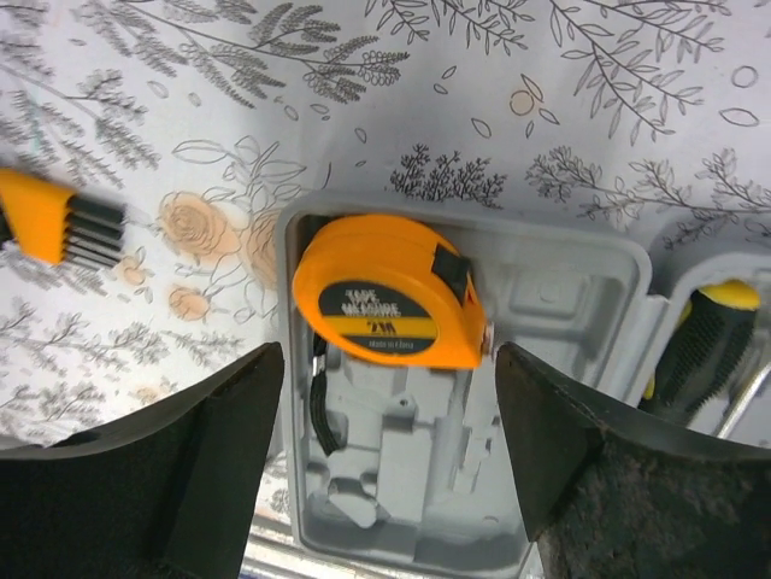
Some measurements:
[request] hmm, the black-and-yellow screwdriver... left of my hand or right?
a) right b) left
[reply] a) right
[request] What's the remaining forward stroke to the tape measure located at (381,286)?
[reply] 1.0 cm
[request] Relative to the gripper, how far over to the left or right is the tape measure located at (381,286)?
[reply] 0.2 cm to the left
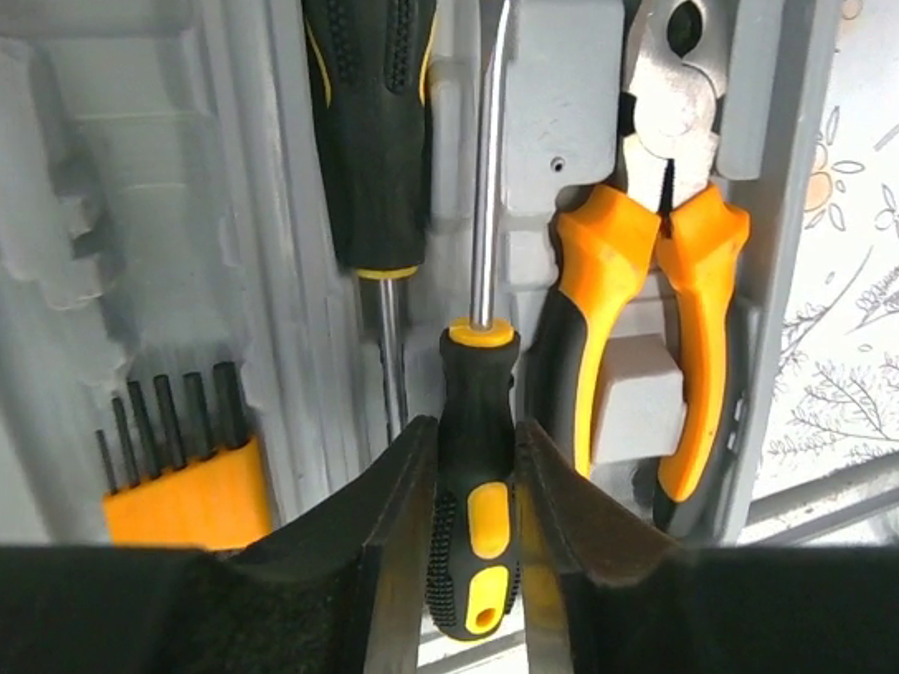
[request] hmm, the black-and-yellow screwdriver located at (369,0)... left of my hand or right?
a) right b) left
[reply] b) left
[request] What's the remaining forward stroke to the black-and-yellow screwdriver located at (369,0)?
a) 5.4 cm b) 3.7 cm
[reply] b) 3.7 cm
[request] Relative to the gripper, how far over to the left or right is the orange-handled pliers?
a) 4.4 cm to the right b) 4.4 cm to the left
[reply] a) 4.4 cm to the right
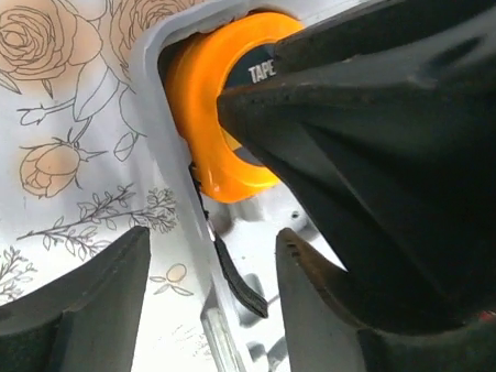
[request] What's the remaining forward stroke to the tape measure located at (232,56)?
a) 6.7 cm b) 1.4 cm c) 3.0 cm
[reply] c) 3.0 cm
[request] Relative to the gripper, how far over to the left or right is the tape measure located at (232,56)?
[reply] 0.7 cm to the right
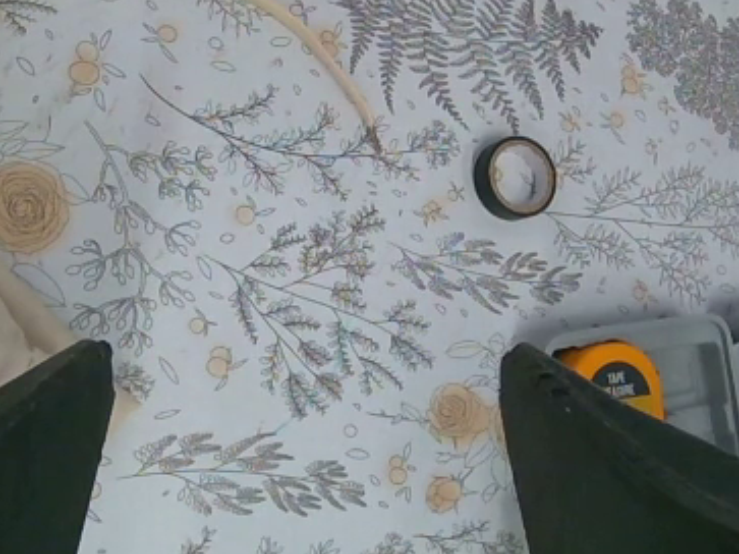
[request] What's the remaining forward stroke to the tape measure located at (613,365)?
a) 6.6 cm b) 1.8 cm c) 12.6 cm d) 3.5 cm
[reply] c) 12.6 cm
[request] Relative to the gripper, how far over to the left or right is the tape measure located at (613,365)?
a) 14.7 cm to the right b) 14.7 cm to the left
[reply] a) 14.7 cm to the right
